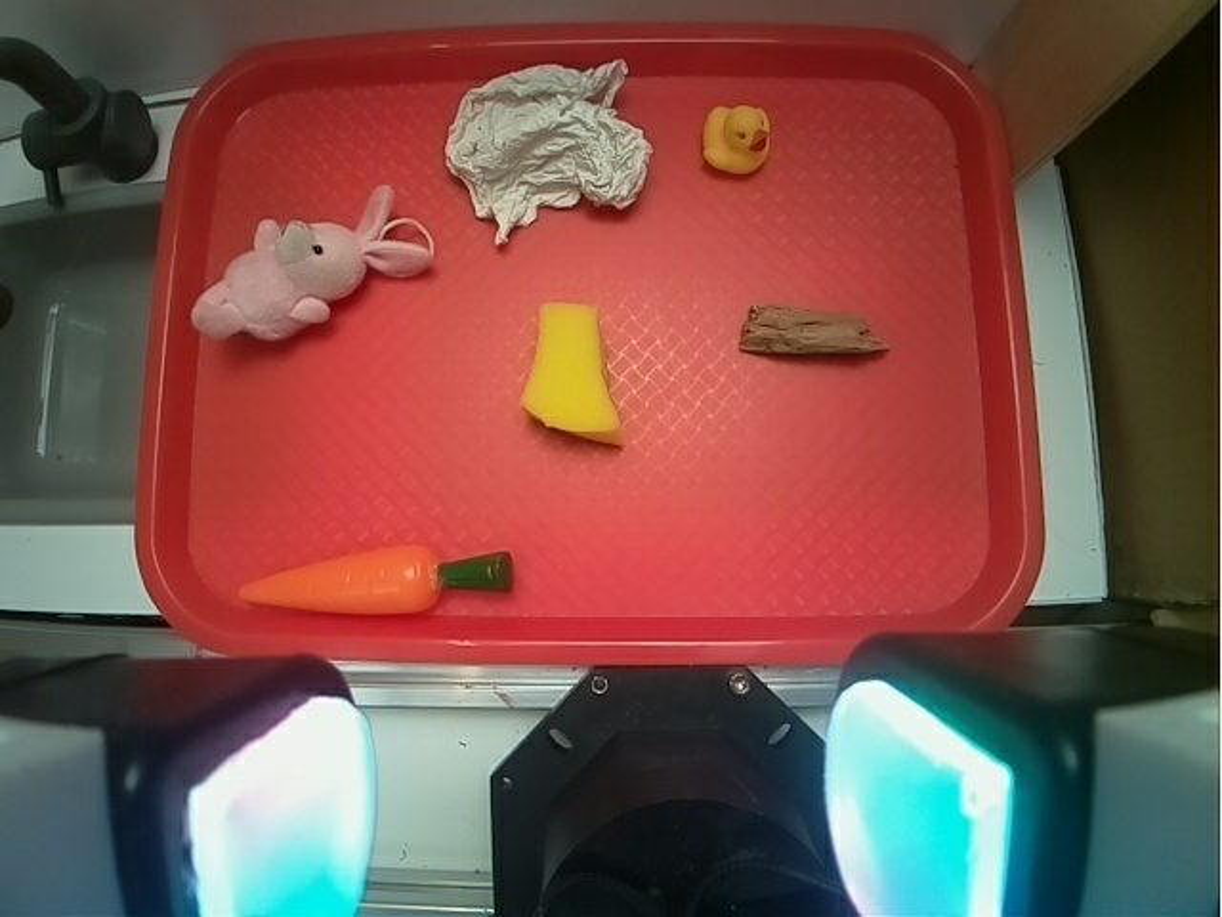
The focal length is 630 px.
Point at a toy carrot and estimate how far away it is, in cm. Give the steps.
Pixel: (373, 579)
Edges: (254, 580), (512, 580)
Size in pixels = 512 - 254 = 258 px
Real size ≈ 11.9 cm
Distance = focal length · real size / size in pixels = 630 · 11.9 / 258 = 29.1 cm
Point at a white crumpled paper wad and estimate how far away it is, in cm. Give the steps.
Pixel: (548, 138)
Edges: (453, 174), (629, 122)
Size in pixels = √((629 - 453)² + (174 - 122)²) = 184 px
Real size ≈ 8.7 cm
Distance = focal length · real size / size in pixels = 630 · 8.7 / 184 = 29.8 cm
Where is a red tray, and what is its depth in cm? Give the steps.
Pixel: (764, 554)
Edges: (149, 344), (1026, 344)
Size in pixels = 1026 - 149 = 877 px
Real size ≈ 41.5 cm
Distance = focal length · real size / size in pixels = 630 · 41.5 / 877 = 29.8 cm
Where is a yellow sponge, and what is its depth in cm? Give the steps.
Pixel: (571, 373)
Edges: (571, 304), (571, 434)
Size in pixels = 434 - 304 = 130 px
Real size ≈ 5.6 cm
Distance = focal length · real size / size in pixels = 630 · 5.6 / 130 = 27.1 cm
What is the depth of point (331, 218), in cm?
31.0
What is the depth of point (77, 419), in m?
0.312
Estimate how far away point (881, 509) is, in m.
0.290
